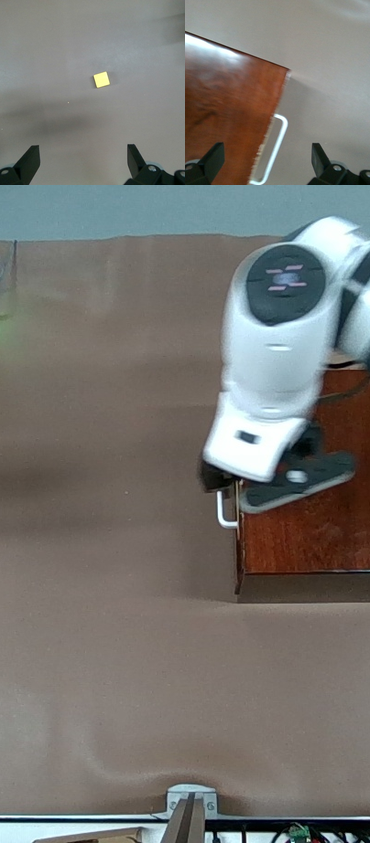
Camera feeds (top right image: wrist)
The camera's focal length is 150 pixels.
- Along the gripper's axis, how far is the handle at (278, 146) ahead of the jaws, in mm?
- 309 millimeters
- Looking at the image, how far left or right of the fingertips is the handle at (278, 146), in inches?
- 0.5 inches to the right
